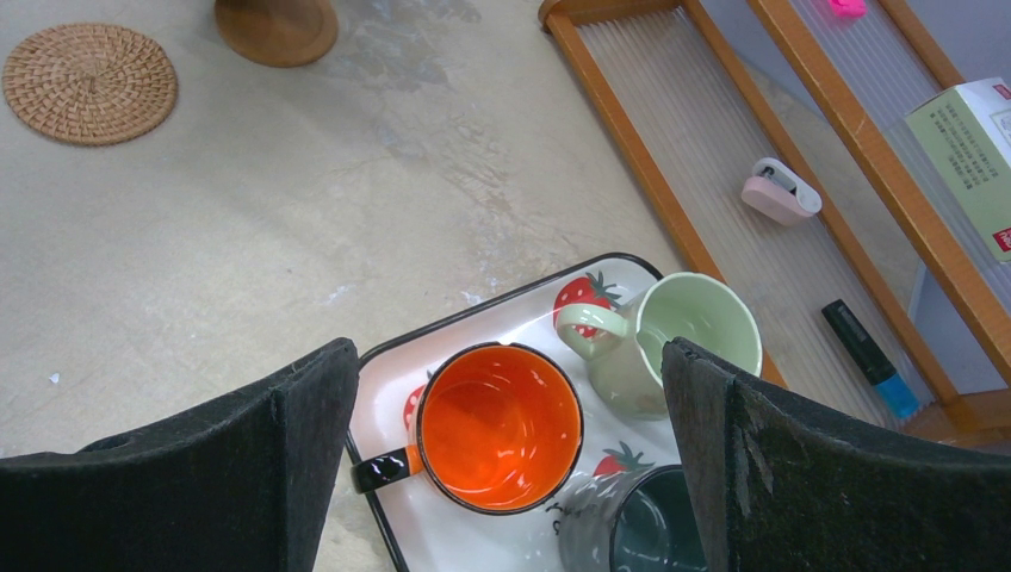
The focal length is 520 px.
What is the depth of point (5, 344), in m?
0.291
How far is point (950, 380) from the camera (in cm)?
46.2
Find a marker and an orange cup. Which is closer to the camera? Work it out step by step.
Marker: at (864, 352), depth ~ 42.4 cm
Orange cup: at (496, 423), depth ~ 33.9 cm
Comparison: 33.9 < 42.4
Closer to the camera: orange cup
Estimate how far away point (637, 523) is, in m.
0.351
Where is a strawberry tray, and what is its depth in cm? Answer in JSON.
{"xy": [440, 536], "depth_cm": 31.8}
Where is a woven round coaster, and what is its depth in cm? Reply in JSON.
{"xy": [90, 74], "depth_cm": 35.0}
